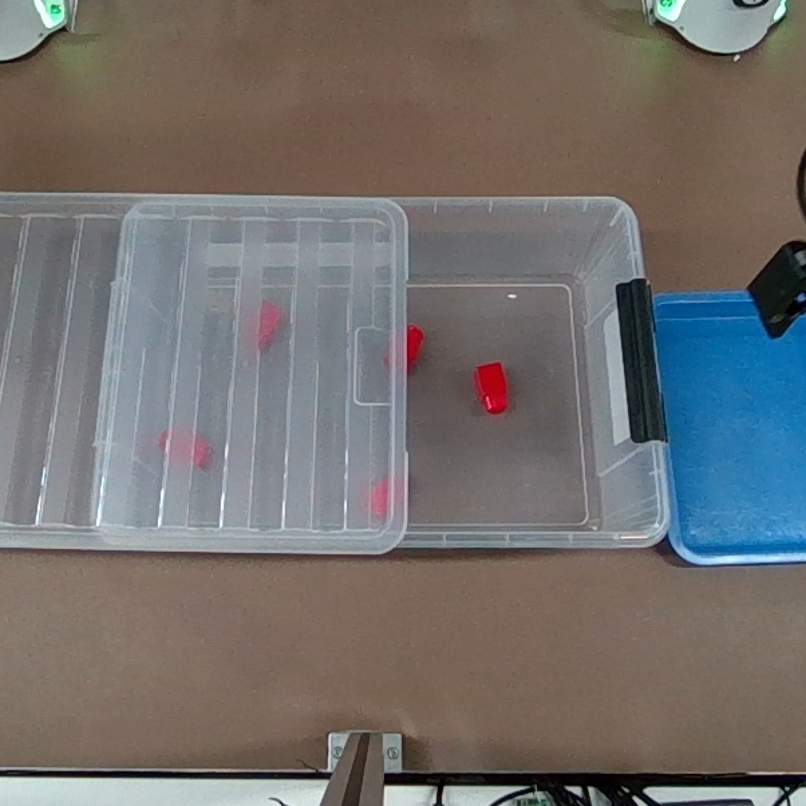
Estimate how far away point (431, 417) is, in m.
1.10
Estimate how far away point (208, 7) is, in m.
1.34
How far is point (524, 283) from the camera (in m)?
1.16
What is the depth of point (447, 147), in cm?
123.9
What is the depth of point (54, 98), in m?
1.28
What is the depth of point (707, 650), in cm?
100.3
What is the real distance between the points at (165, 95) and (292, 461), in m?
0.66
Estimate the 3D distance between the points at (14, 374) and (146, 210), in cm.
23.2
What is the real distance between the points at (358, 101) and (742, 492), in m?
0.74
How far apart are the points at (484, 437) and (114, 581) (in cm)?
48.5
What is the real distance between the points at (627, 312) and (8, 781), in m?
0.87
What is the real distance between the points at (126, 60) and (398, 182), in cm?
45.8
